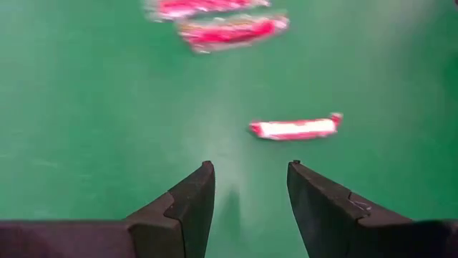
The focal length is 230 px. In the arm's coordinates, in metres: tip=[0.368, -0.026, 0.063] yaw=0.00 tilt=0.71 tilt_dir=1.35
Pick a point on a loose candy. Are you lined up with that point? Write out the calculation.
Loose candy: at (293, 128)
Going straight down, the gripper lands at: (228, 186)
Error right in the image ≈ 0.050 m
Error up in the image ≈ 0.045 m
Image right, in the arm's axes = (cos(yaw), sin(yaw)) = (cos(0.00), sin(0.00)) = (1.000, 0.000)
Image up, in the arm's axes = (-sin(yaw), cos(yaw)) = (0.000, 1.000)
Move = error right · image right + error up · image up = 0.050 · (1.000, 0.000) + 0.045 · (0.000, 1.000) = (0.050, 0.045) m
Target = tip + move = (0.368, -0.026) + (0.050, 0.045) = (0.418, 0.019) m
Length of the move = √(0.050² + 0.045²) = 0.067 m
Lined up (within 0.02 m)? 0.067 ≥ 0.02, so no
